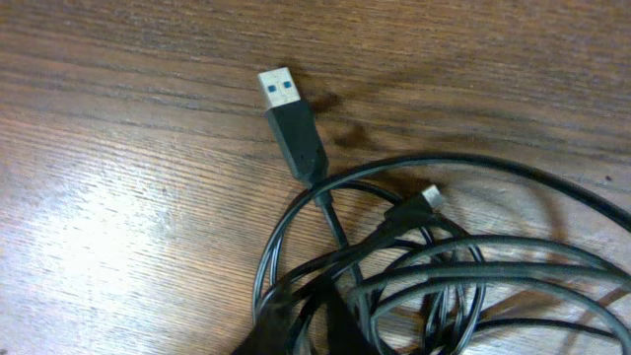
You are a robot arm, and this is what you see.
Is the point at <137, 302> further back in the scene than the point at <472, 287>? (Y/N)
Y
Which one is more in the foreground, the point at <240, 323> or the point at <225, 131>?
The point at <225, 131>
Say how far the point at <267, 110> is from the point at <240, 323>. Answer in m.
0.111 metres
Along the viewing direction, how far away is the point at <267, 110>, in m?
0.109 metres
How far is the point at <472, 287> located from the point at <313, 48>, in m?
0.112 metres
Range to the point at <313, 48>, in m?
0.112 metres
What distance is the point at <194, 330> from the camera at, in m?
0.165 metres
